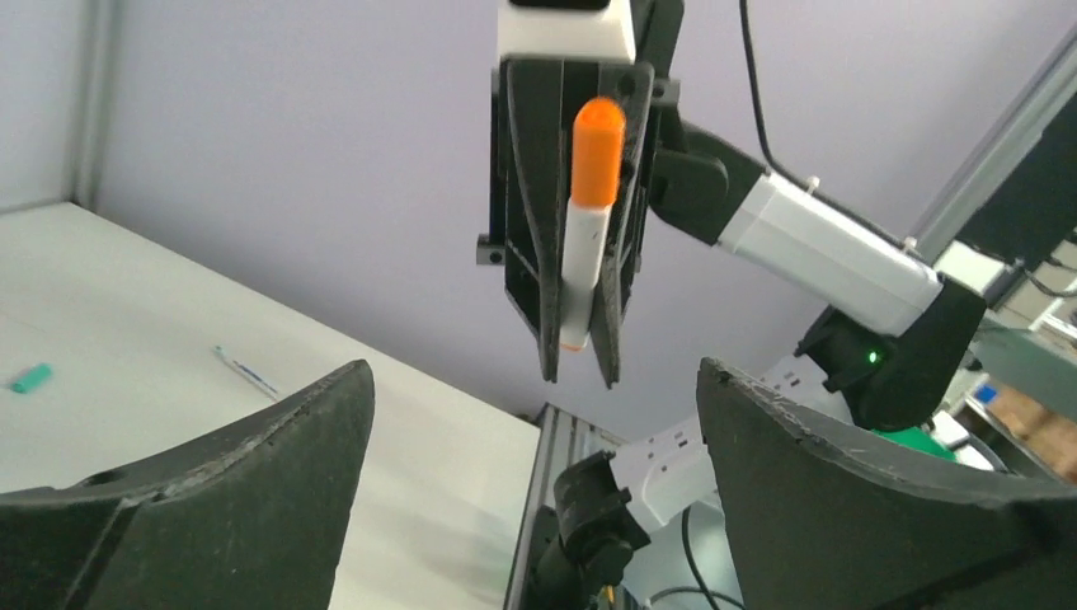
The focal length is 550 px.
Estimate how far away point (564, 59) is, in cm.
21.7
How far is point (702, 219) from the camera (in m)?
0.329
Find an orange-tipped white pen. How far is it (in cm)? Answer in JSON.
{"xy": [600, 120], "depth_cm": 13.7}
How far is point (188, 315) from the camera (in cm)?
63.7
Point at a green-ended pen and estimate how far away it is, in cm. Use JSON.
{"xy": [38, 374], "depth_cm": 48.2}
